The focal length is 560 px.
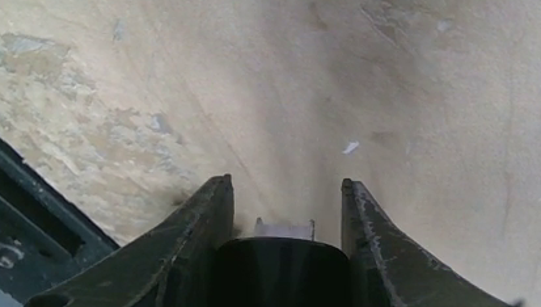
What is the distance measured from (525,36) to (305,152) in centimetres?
8.4

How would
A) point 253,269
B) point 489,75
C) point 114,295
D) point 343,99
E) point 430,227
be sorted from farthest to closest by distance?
point 430,227
point 343,99
point 489,75
point 253,269
point 114,295

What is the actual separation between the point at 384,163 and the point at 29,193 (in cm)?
16.6

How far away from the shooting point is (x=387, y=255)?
0.096 m

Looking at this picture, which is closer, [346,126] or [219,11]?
[219,11]

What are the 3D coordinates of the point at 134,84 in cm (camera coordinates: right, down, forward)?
(-4.5, -2.3, 19.0)

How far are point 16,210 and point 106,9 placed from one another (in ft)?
0.462

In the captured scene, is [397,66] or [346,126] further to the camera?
[346,126]

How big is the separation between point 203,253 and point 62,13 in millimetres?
110

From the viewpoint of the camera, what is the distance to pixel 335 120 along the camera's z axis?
0.178 meters

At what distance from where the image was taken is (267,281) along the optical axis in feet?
0.367

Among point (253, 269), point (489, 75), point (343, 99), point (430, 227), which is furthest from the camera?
point (430, 227)

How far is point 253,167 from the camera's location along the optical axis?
0.209 meters

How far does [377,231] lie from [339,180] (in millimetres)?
93

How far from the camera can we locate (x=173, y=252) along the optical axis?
98 millimetres

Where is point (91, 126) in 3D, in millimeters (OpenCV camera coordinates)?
(-66, -10, 216)

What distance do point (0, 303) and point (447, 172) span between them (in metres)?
0.308

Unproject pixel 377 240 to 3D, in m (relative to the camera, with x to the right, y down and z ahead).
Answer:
(0.020, 0.016, 0.102)

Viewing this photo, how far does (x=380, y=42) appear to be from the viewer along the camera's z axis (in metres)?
0.149

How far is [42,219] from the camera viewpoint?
0.903 ft

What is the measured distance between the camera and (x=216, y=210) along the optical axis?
12.0cm

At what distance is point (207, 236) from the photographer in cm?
10.5

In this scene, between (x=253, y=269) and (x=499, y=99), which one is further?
(x=499, y=99)
